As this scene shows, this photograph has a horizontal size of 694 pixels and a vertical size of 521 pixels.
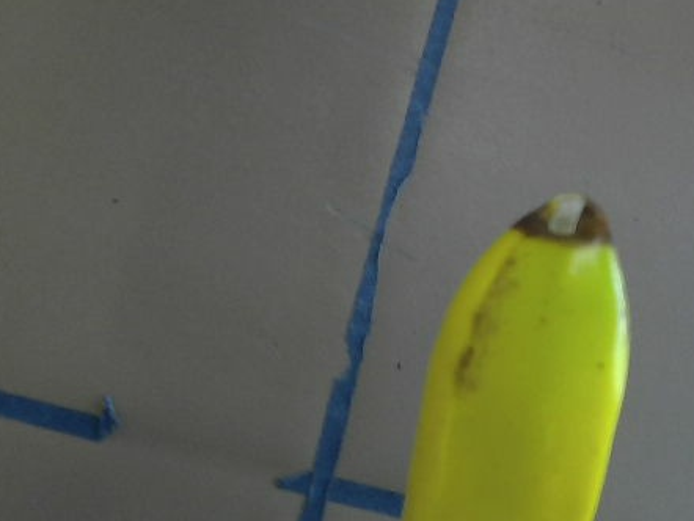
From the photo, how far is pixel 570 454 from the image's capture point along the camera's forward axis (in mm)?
109

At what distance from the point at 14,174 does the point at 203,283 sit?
9.4 centimetres

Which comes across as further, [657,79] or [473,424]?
[657,79]

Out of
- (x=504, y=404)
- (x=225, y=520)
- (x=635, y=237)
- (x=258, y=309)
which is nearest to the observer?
(x=504, y=404)

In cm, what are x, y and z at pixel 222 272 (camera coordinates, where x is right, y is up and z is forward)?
(-5.5, -0.5, 32.4)

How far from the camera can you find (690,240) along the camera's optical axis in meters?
0.346

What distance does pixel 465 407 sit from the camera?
0.113 metres

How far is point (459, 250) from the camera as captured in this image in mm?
335

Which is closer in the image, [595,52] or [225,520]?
[225,520]

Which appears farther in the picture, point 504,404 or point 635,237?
point 635,237

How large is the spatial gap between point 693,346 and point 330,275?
0.175 m

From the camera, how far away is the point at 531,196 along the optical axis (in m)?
0.344

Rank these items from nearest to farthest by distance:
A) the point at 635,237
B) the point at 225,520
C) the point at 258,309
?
the point at 225,520, the point at 258,309, the point at 635,237

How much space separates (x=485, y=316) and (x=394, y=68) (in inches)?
10.25

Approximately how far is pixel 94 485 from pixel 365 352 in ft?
0.404

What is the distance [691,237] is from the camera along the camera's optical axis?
34.6 cm

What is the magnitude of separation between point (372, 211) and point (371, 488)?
0.406ft

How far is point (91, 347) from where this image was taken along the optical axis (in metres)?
0.312

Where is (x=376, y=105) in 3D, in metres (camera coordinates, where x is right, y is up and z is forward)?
(0.014, 0.074, 0.348)

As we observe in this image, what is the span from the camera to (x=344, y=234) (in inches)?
13.09

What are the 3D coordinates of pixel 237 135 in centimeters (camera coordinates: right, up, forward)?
(-5.0, 5.7, 33.9)

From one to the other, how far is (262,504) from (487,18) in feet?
0.837

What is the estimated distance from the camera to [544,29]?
366 millimetres
